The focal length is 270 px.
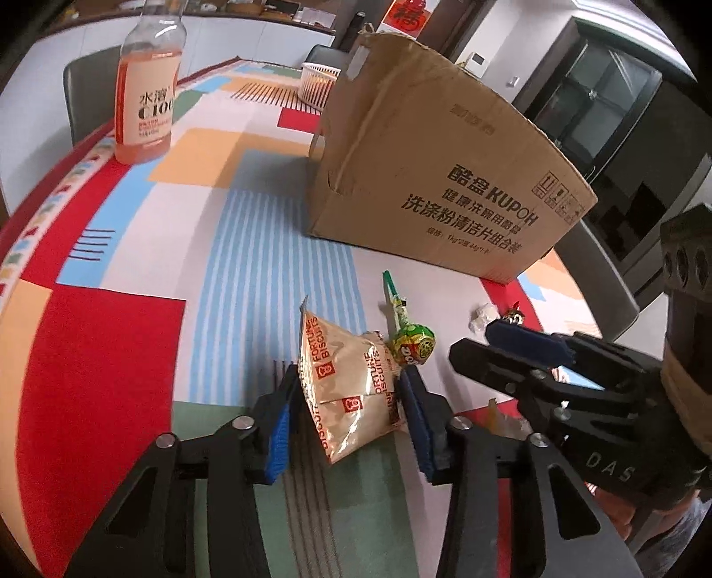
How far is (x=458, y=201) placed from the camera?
0.571 ft

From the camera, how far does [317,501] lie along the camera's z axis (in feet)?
0.328

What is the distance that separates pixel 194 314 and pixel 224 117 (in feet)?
0.994

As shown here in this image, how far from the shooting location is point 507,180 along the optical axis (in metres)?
0.157

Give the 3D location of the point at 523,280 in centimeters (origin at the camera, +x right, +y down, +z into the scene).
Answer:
(22.9, -3.0, 31.7)

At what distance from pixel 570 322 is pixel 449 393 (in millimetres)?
330

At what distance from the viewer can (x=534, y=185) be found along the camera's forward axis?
15.9 centimetres

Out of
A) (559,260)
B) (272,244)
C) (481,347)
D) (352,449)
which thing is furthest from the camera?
(559,260)

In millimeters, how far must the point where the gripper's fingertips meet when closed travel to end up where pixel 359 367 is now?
29

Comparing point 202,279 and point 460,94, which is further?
point 202,279

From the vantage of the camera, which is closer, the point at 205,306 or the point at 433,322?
the point at 205,306

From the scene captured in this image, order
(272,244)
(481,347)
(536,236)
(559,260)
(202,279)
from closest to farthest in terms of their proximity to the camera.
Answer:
1. (481,347)
2. (202,279)
3. (272,244)
4. (536,236)
5. (559,260)

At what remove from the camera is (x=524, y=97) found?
1217mm

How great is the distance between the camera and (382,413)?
0.331ft

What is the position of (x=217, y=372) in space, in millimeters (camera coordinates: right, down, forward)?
(-65, 34, 117)

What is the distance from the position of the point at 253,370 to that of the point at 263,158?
0.714ft

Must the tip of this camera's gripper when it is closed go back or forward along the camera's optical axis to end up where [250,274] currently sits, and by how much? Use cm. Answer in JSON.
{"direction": "forward", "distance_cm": 2.6}

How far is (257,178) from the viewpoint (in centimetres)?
21.5

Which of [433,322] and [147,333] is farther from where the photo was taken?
[433,322]

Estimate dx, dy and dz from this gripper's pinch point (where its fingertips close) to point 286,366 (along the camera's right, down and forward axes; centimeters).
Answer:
(-3.4, -0.2, 0.4)

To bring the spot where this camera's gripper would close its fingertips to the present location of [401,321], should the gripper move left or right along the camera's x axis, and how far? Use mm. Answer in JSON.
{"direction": "right", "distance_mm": 31}

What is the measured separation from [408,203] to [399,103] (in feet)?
0.236

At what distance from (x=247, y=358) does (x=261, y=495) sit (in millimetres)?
68

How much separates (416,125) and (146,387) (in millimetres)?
192

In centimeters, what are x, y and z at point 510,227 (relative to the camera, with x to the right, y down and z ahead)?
(13.3, -6.3, 19.8)

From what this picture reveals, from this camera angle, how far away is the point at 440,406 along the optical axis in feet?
0.293

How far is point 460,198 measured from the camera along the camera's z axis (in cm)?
17.2
